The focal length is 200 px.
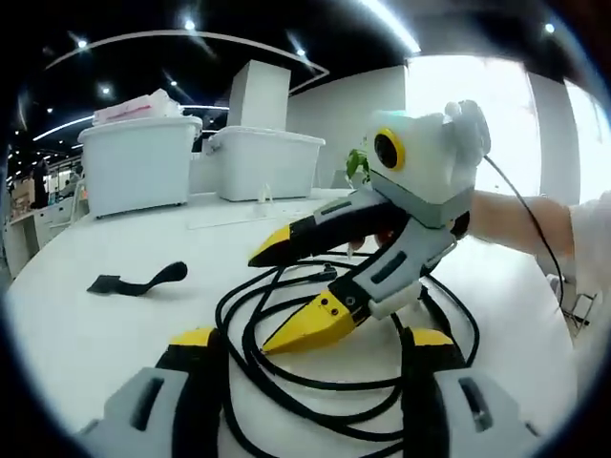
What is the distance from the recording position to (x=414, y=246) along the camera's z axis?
0.109 metres

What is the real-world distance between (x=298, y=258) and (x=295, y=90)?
4.510 metres

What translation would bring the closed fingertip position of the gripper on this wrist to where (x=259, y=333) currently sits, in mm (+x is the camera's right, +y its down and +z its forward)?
(-35, 20, 1)

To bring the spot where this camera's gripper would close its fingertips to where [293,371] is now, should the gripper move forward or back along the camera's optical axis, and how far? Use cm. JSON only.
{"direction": "back", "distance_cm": 2.7}

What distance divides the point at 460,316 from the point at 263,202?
40.5 cm

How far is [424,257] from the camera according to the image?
0.336 ft

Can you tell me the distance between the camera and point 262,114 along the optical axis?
2.479 metres

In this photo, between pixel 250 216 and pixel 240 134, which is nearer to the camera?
pixel 250 216

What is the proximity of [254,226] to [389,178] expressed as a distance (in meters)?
0.291

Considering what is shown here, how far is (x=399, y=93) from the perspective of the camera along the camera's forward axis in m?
2.044

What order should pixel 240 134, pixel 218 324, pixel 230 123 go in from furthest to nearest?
1. pixel 230 123
2. pixel 240 134
3. pixel 218 324

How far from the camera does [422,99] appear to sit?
1857 millimetres

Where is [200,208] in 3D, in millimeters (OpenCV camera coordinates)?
(-309, -67, 495)

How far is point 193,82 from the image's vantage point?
2.667 m

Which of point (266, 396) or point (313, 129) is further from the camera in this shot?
point (313, 129)

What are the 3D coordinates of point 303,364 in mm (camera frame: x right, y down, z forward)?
(-6, 80, 104)

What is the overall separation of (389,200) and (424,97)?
8.995 feet

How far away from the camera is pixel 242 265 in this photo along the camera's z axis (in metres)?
0.219

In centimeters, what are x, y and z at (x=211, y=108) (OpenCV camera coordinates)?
(-252.5, -310.6, 385.9)

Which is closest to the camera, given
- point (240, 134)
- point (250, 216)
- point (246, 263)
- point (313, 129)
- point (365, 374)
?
point (365, 374)

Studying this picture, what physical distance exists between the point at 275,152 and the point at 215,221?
1.175 ft

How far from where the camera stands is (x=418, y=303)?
0.537ft

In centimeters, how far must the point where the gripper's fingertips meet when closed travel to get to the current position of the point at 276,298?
5.1

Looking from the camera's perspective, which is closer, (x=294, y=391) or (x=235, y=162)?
(x=294, y=391)

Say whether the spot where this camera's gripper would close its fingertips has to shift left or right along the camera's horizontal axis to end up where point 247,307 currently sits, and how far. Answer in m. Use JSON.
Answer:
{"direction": "left", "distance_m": 0.050}

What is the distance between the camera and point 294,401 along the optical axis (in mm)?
75

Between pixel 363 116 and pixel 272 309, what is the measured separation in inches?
121.25
